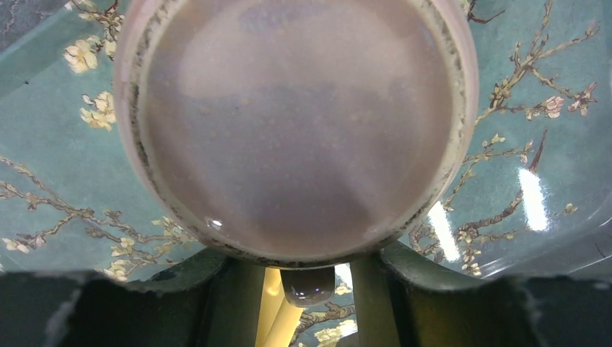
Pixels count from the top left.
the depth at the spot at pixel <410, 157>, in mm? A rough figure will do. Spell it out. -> seventy-four millimetres
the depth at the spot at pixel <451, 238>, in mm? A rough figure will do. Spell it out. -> two hundred thirty-one millimetres
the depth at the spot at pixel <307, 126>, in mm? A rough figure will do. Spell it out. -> seventy millimetres
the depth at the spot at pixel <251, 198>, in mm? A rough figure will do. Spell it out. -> seventy-six millimetres
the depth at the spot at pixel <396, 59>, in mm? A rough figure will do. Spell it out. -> sixty-six millimetres
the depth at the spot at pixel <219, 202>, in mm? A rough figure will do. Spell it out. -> seventy-six millimetres
